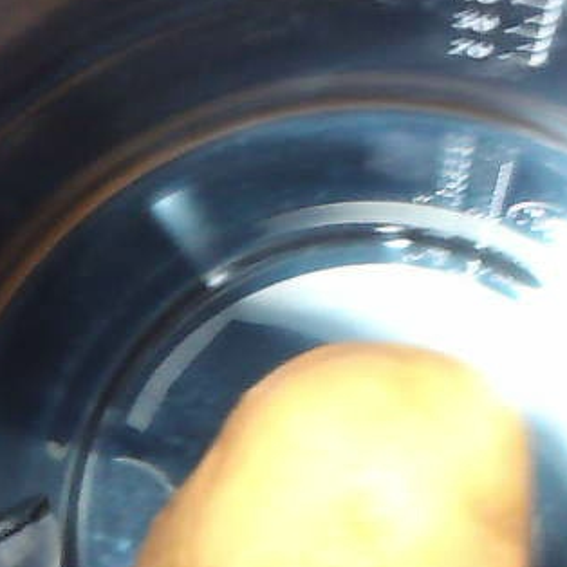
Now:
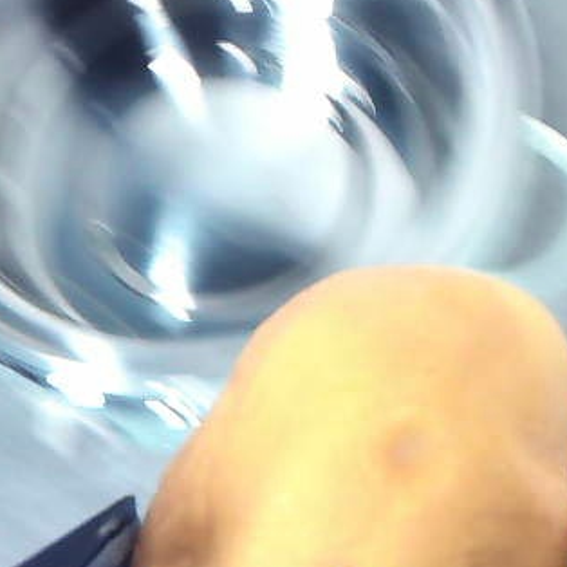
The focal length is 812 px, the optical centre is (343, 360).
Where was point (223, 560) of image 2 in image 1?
moved
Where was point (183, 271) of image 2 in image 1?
out of view
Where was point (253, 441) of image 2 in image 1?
moved
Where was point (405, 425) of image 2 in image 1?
moved
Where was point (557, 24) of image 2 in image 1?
out of view
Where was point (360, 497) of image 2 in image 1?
moved
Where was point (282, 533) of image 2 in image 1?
moved
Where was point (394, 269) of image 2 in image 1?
moved
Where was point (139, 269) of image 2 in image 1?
out of view
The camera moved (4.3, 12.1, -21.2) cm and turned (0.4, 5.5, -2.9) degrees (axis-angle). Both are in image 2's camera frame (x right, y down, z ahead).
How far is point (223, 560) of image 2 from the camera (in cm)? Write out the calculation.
In image 1: it moved, so can't triangulate
Depth ~ 9.4 cm
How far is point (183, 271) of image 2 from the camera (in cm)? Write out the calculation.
In image 1: out of view, so can't triangulate
Depth ~ 39.2 cm
